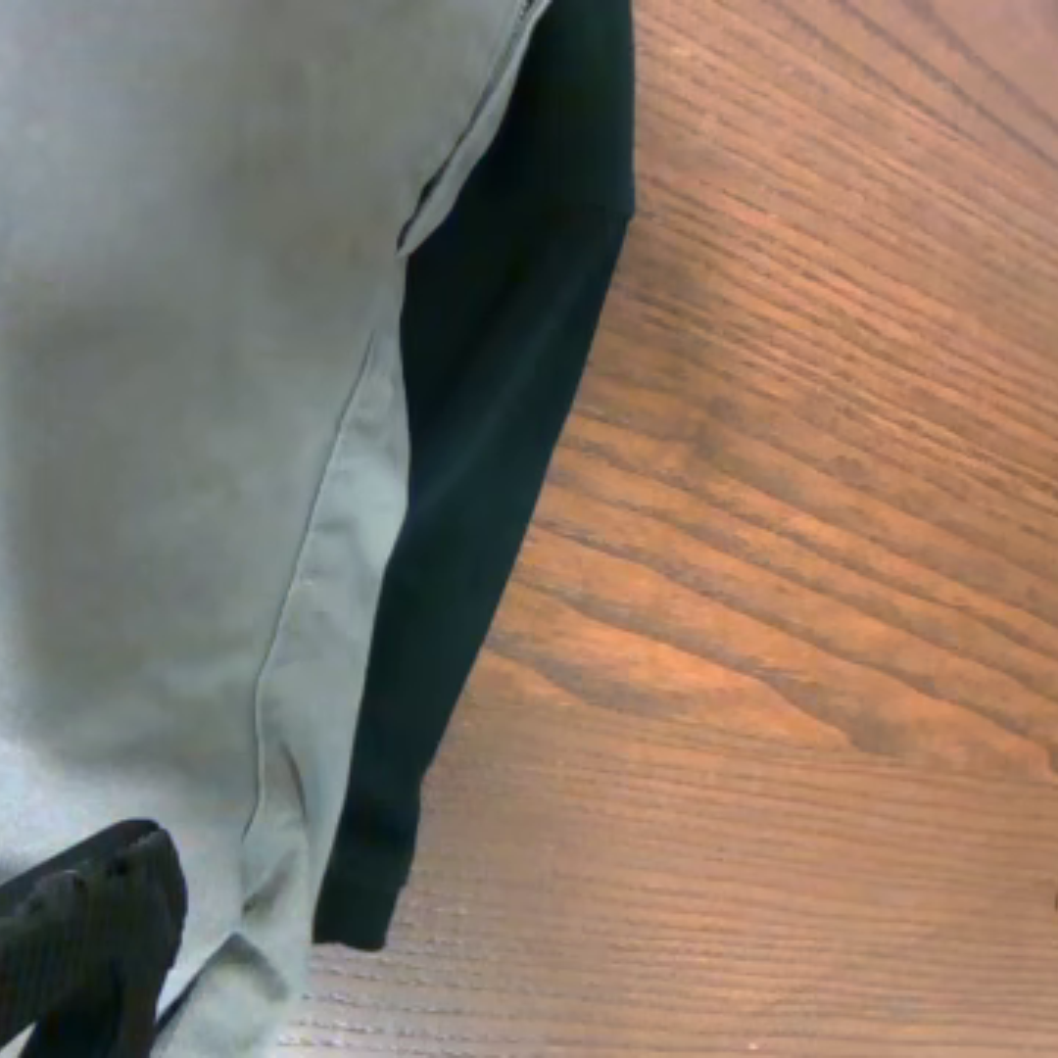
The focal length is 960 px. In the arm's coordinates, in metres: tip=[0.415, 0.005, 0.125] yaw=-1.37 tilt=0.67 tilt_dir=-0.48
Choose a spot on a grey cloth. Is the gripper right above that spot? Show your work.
Grey cloth: at (63, 210)
Going straight down, the gripper lands at: (378, 710)
Offset right in the picture: about -0.061 m
Offset up in the picture: about 0.092 m
Picture right, in the arm's axes = (cos(yaw), sin(yaw)) = (cos(-1.37), sin(-1.37)) = (0.199, -0.980)
Picture up, in the arm's axes = (-sin(yaw), cos(yaw)) = (0.980, 0.199)
Move = offset right * picture right + offset up * picture up = -0.061 * (0.199, -0.980) + 0.092 * (0.980, 0.199) = (0.078, 0.078) m
New position = tip + move = (0.415, 0.005) + (0.078, 0.078) = (0.493, 0.083) m
Length of the move = sqrt(0.078^2 + 0.078^2) = 0.110 m
Lined up (within 0.02 m)? 0.110 >= 0.02, so no
